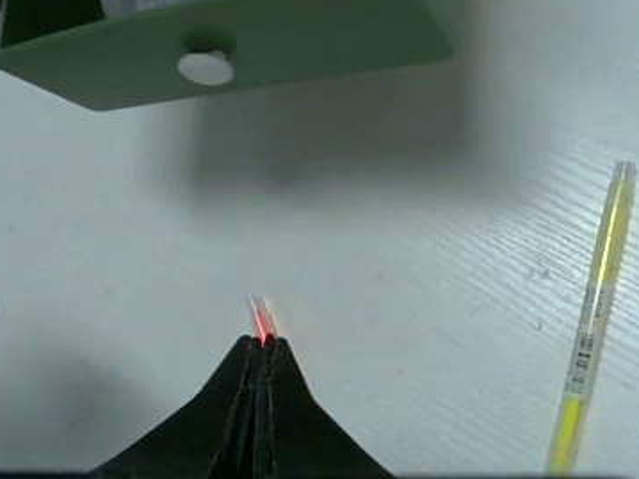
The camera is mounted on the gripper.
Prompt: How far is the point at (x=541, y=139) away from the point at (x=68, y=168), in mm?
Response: 294 mm

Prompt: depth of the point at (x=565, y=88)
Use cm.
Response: 32.2 cm

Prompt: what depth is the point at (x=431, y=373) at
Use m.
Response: 0.316 m

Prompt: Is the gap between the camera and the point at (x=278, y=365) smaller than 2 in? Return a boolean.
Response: false

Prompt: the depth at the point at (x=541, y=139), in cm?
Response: 32.1 cm

